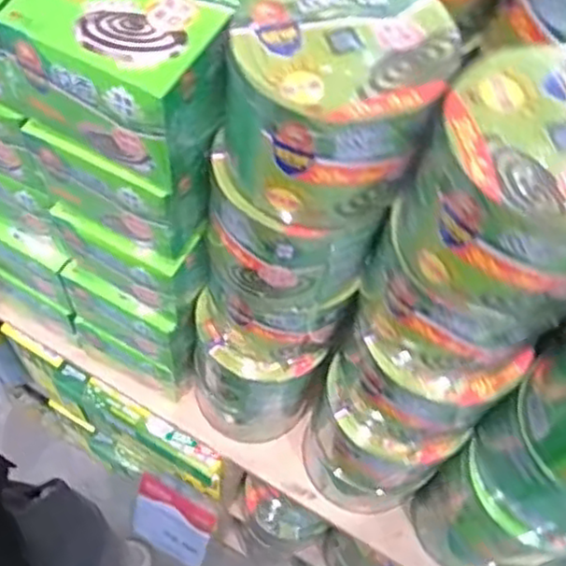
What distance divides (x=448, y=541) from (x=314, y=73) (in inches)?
21.52

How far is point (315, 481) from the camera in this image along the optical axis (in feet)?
2.651

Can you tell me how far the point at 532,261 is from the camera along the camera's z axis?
41.3 centimetres

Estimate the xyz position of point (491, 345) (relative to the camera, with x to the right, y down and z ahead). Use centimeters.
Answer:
(14.2, 4.4, 51.4)

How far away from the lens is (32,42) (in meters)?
0.443

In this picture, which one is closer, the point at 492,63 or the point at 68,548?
the point at 492,63

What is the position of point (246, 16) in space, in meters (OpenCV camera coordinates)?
(-0.025, -0.164, 0.445)

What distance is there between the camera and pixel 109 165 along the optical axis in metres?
0.511

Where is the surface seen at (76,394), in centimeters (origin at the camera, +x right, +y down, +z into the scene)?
(-28.1, 15.2, 91.6)

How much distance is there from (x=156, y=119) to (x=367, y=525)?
559 mm

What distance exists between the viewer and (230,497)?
1.078 m

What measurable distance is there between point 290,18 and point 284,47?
23mm

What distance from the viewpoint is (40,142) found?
1.763ft

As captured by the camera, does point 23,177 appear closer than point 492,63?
No

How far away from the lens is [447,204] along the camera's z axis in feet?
1.405

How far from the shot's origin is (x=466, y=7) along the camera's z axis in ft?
1.696

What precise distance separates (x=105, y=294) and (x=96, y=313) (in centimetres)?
5.3

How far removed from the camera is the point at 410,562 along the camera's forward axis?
2.646 ft

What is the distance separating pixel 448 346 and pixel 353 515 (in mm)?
362

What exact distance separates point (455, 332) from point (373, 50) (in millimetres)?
197
